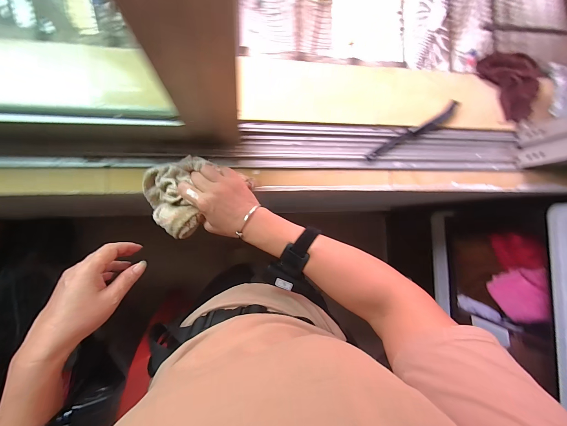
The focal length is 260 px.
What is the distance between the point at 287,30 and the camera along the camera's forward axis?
1.700 feet

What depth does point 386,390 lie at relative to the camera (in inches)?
6.82

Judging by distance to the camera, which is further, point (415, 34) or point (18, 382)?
point (415, 34)

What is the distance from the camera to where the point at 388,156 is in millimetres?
507

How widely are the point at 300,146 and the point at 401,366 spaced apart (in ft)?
1.250

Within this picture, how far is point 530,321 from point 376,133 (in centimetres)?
84.2

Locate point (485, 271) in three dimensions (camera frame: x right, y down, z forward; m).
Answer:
(0.701, 0.203, 0.912)

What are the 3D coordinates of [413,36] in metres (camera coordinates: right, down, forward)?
(0.272, -0.368, 0.549)

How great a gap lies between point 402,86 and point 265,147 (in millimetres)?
318

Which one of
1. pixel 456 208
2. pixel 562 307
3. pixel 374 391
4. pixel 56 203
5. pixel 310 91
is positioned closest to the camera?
pixel 374 391

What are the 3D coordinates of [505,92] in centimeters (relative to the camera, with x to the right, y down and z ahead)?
(46.3, -24.9, 54.6)

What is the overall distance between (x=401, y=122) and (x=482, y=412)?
1.678 feet

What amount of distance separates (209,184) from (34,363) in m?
0.261

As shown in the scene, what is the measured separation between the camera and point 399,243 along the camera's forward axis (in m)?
1.185

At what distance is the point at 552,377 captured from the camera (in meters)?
0.679

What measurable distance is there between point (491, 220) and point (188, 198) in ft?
2.973

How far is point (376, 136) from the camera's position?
0.508 m

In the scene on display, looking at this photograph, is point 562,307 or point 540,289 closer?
point 562,307

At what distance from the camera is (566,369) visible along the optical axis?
65.3 centimetres

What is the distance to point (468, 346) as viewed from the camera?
0.689ft

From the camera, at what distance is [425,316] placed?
25.0 cm

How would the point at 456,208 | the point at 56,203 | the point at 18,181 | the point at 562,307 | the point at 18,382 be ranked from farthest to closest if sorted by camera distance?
the point at 56,203, the point at 456,208, the point at 562,307, the point at 18,181, the point at 18,382

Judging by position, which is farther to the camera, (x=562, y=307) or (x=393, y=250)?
(x=393, y=250)
